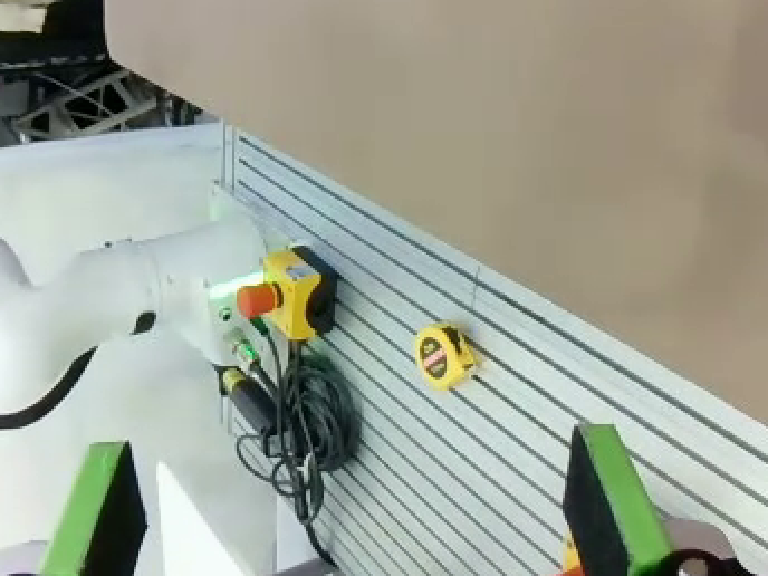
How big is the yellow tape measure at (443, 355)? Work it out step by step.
Physical size ≈ 5.8 cm
Edge pixels: (429, 327), (457, 383)
Apparent size = √((457 - 429)² + (383 - 327)²) = 63 px
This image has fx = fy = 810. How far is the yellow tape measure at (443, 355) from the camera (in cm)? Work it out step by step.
Depth = focal length × physical size / apparent size = 810 × 5.8 / 63 = 74.6 cm
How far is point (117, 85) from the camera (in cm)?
358.1
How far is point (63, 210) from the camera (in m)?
2.004
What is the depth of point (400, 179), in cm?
54.2
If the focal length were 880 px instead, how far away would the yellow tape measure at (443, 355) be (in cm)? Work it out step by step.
Depth = focal length × physical size / apparent size = 880 × 5.8 / 63 = 81.0 cm
